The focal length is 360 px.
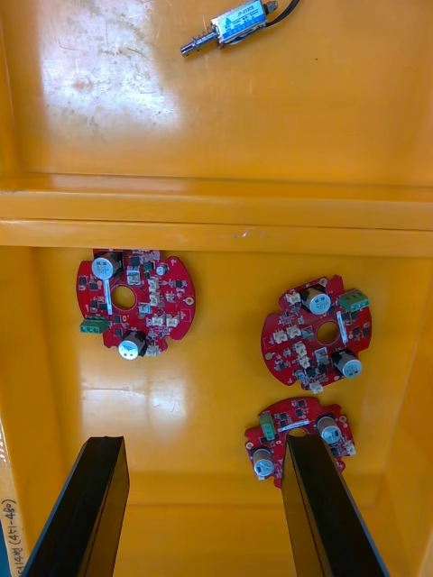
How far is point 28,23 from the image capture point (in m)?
0.213

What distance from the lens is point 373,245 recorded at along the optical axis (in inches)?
7.61

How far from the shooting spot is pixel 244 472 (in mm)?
329

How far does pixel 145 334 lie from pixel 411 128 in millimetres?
235

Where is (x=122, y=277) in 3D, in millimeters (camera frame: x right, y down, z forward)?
(-62, -2, 258)

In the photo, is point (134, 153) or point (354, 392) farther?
point (354, 392)

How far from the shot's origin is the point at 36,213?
0.611 feet

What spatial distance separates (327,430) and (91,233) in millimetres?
240

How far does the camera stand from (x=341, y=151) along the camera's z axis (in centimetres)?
23.9

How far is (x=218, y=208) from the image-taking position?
0.187m

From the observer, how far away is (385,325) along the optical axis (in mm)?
281

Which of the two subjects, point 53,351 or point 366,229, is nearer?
point 366,229

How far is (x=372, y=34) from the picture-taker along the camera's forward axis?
21.7 centimetres

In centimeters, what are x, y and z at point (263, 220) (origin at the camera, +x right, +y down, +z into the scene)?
(3.0, -3.2, 18.9)

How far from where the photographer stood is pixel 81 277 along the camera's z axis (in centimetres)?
26.3

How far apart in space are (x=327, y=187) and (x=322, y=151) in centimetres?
2.4

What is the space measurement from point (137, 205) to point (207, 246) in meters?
0.043

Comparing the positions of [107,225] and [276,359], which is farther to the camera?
[276,359]

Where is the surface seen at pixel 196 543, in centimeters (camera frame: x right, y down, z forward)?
(-1.1, 23.6, 31.4)

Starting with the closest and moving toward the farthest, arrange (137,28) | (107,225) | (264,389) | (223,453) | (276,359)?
(107,225) → (137,28) → (276,359) → (264,389) → (223,453)

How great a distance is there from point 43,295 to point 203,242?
151 millimetres

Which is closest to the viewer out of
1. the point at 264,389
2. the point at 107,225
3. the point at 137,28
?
the point at 107,225

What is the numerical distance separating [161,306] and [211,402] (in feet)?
0.337
